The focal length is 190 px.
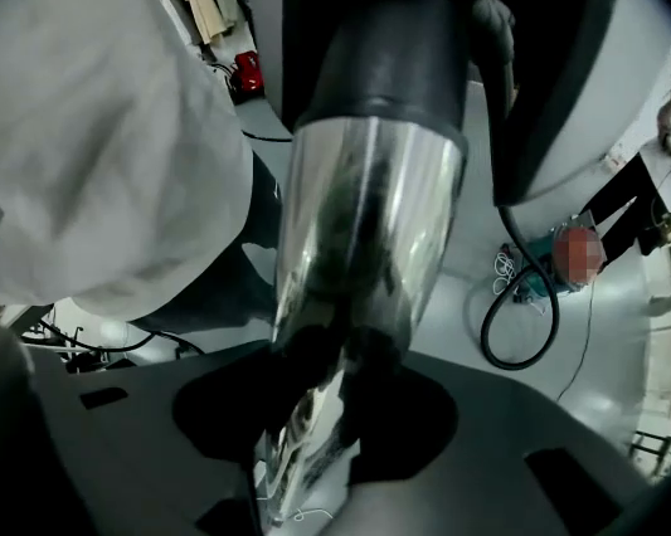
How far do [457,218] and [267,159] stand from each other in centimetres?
135.5

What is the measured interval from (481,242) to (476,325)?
1.540ft

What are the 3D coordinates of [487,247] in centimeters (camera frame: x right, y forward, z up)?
(89.6, 97.1, 10.3)

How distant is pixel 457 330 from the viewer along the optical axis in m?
0.88

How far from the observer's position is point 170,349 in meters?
0.90

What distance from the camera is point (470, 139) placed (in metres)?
1.18

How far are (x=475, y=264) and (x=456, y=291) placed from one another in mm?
199

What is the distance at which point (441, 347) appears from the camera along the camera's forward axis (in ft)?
2.85

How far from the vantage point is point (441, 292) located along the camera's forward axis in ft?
3.06

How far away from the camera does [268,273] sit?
0.99 meters

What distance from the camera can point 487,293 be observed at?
91.2 centimetres

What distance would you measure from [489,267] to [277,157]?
61.14 inches

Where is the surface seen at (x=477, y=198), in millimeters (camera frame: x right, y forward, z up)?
(933, 1049, 429)

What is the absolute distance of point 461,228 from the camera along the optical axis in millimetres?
1007

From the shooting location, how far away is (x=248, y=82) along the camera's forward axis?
4.005ft

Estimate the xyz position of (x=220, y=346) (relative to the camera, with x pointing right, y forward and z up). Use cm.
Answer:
(-60.8, 89.8, -44.1)
